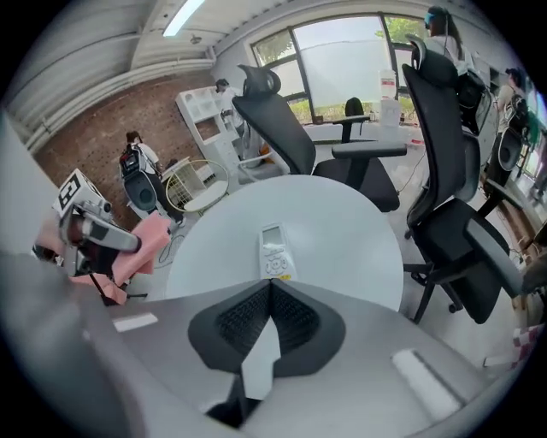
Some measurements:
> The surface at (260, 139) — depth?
103.2 centimeters
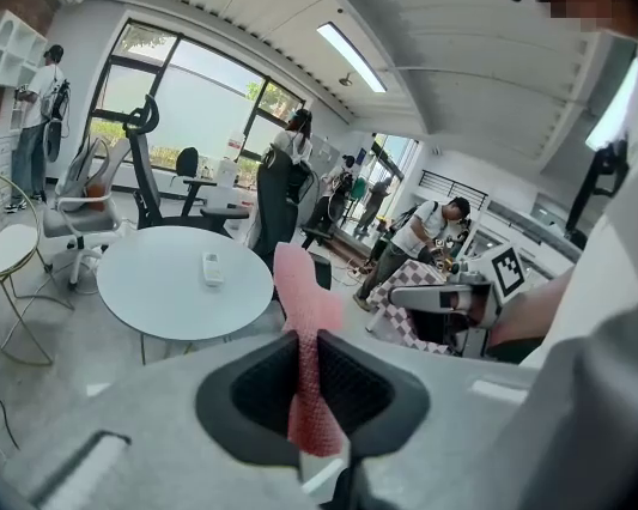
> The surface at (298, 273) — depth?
11.5 centimeters
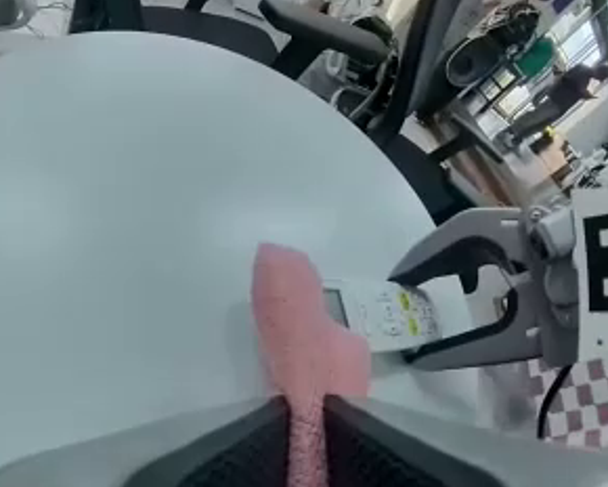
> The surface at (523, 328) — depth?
17.9 centimeters
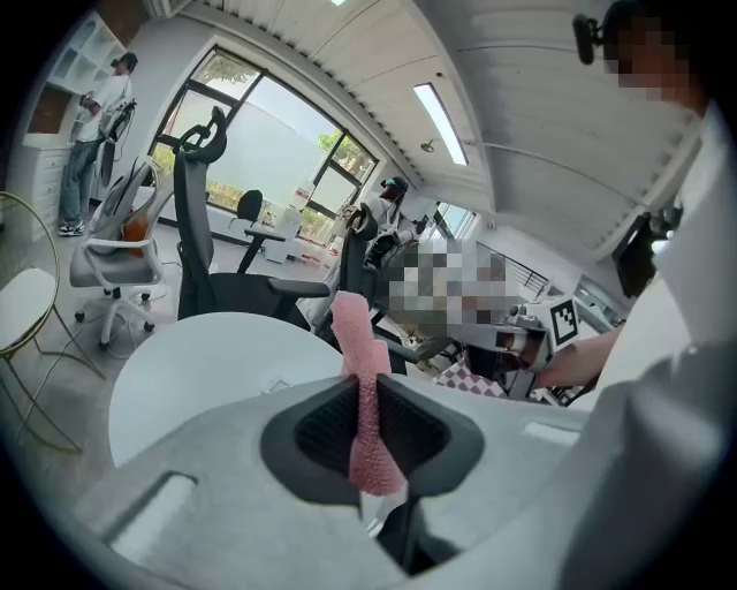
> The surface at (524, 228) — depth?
213.9 centimeters
